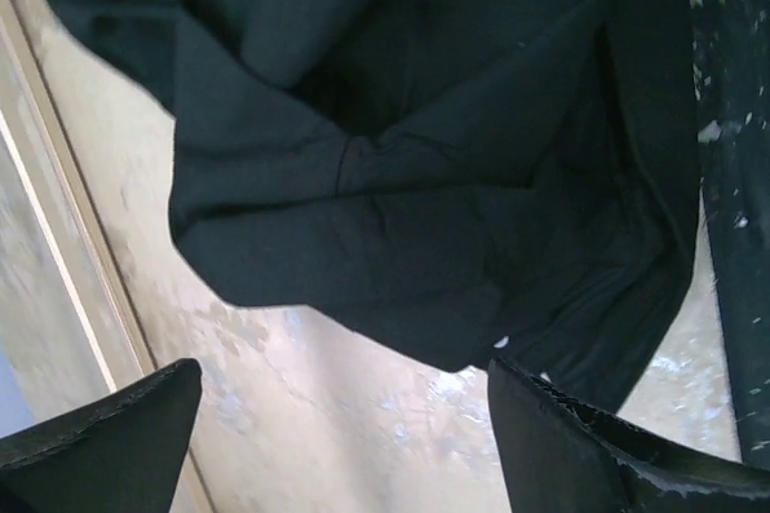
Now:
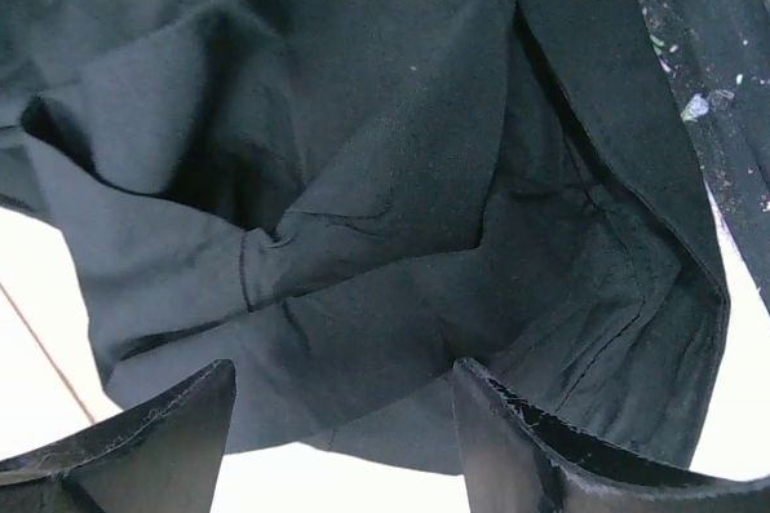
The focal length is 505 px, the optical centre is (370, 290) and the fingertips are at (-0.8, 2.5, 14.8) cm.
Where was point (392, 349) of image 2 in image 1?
[445, 252]
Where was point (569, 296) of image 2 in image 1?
[580, 246]
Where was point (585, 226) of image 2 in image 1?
[604, 200]
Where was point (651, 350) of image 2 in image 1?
[625, 308]
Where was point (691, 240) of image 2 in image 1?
[678, 231]
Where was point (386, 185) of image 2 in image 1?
[474, 127]
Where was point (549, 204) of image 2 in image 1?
[582, 176]
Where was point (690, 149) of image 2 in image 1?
[697, 162]
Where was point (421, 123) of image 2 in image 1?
[513, 88]
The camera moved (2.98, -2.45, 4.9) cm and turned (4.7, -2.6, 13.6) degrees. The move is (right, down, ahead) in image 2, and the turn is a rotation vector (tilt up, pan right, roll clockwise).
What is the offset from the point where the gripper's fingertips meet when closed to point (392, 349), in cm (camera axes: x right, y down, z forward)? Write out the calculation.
In image 1: (445, 252)
Lens distortion: small
Without the rotation = (445, 252) rotated by (-4.7, 2.6, -13.6) degrees = (462, 274)
Disparity in y = 274 − 349 = -75 px
Pixels from centre = 274 − 290 = -16 px
Depth = (focal length × move down − pixels from centre × move ahead) / disparity = (505 × (-2.45) − (-16) × 4.9) / (-75) = (-1237.25 − (-78.4)) / (-75) = -1158.85 / (-75) = 15.5 cm
Right of the camera = (x − centre x) × depth / focal length = (392 − 370) × 15.5 / 505 = 0.7 cm
Down from the camera = (y − centre y) × depth / focal length = (349 − 290) × 15.5 / 505 = 1.8 cm
From the fingertips = (right, down, depth) − fingertips = (0.7, 1.8, 15.5) − (-0.8, 2.5, 14.8) = (1.5, -0.7, 0.7) cm
Between the fingers? maybe
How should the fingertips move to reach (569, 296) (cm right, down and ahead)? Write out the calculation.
In image 1: (580, 246)
Lens distortion: small
Without the rotation = (580, 246) rotated by (-4.7, 2.6, -13.6) degrees = (594, 235)
Disparity in y = 235 − 296 = -61 px
Pixels from centre = 235 − 290 = -55 px
Depth = (focal length × move down − pixels from centre × move ahead) / disparity = (505 × (-2.45) − (-55) × 4.9) / (-61) = (-1237.25 − (-269.5)) / (-61) = -967.75 / (-61) = 15.9 cm
Right of the camera = (x − centre x) × depth / focal length = (569 − 370) × 15.9 / 505 = 6.3 cm
Down from the camera = (y − centre y) × depth / focal length = (296 − 290) × 15.9 / 505 = 0.2 cm
From the fingertips = (right, down, depth) − fingertips = (6.3, 0.2, 15.9) − (-0.8, 2.5, 14.8) = (7.1, -2.3, 1.1) cm
Between the fingers? no
